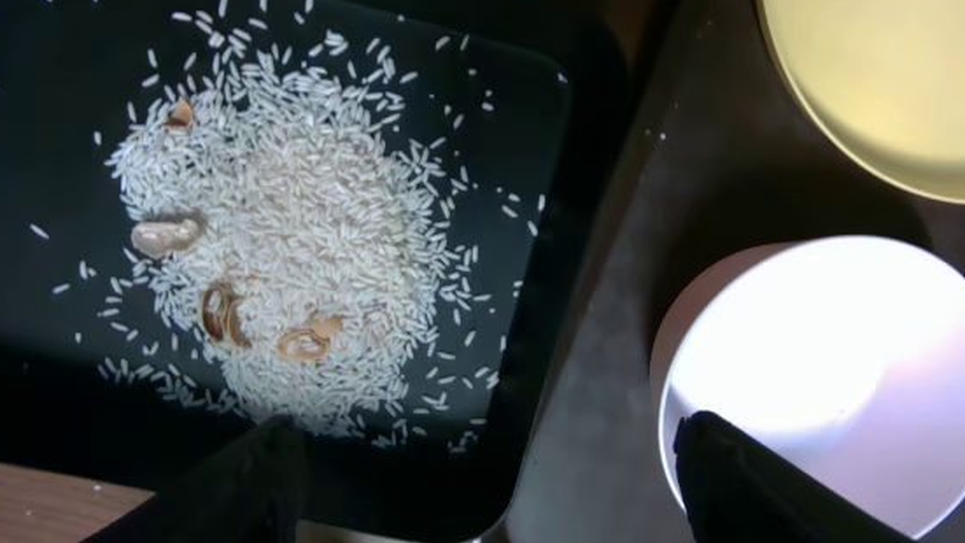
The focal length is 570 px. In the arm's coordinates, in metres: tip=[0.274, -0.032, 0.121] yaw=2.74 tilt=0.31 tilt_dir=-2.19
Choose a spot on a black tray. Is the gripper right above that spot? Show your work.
Black tray: at (25, 409)
Going straight down, the gripper lands at: (463, 279)
Offset right in the picture ≈ -0.162 m
Offset up in the picture ≈ -0.046 m
Picture right, in the arm's axes = (cos(yaw), sin(yaw)) = (cos(2.74), sin(2.74)) = (-0.920, 0.391)
Picture up, in the arm's axes = (-sin(yaw), cos(yaw)) = (-0.391, -0.920)
Move = offset right · picture right + offset up · picture up = -0.162 · (-0.920, 0.391) + (-0.046) · (-0.391, -0.920) = (0.167, -0.021) m
Goal = tip + move = (0.274, -0.032) + (0.167, -0.021) = (0.441, -0.053) m
Length of the move = √(0.167² + (-0.021)²) = 0.168 m
Lined up (within 0.02 m)? 0.168 ≥ 0.02, so no
